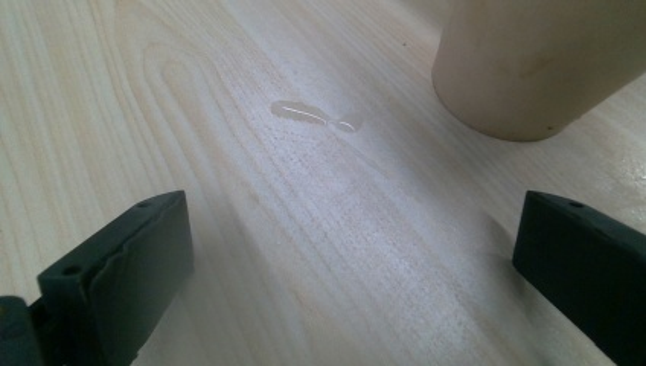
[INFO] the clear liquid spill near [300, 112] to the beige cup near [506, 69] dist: 2.6 inches
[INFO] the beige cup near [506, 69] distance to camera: 3.7 inches
